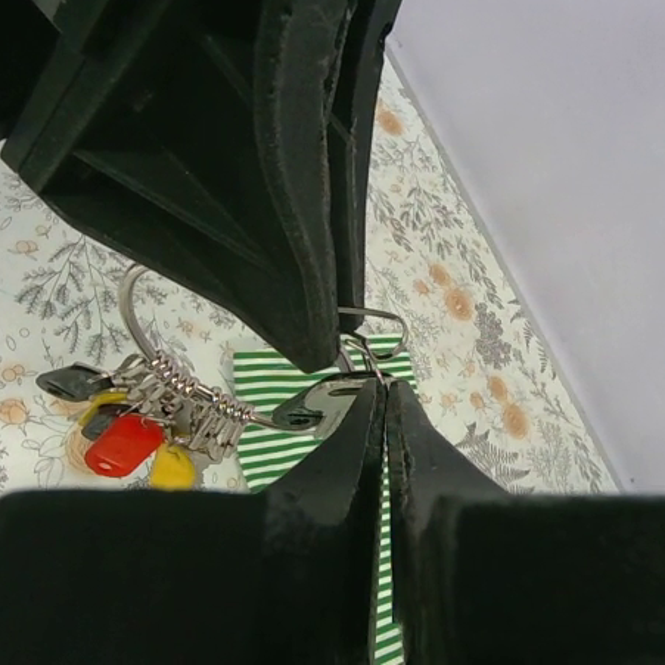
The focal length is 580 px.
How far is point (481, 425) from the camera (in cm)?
61.9
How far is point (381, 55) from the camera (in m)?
0.12
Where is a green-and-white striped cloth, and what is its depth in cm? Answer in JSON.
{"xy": [266, 378], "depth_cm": 46.1}
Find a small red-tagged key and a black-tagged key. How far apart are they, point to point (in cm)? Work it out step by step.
Small red-tagged key: pixel (131, 437), depth ≈ 24.5 cm
Black-tagged key: pixel (109, 413), depth ≈ 24.6 cm
Difference across the image ≈ 1.4 cm
Depth difference = 24.6 − 24.5 = 0.1 cm
Straight-line distance = √(difference across the image² + depth difference²) = √(1.4² + 0.1²) = 1.4 cm
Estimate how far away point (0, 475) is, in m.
0.36
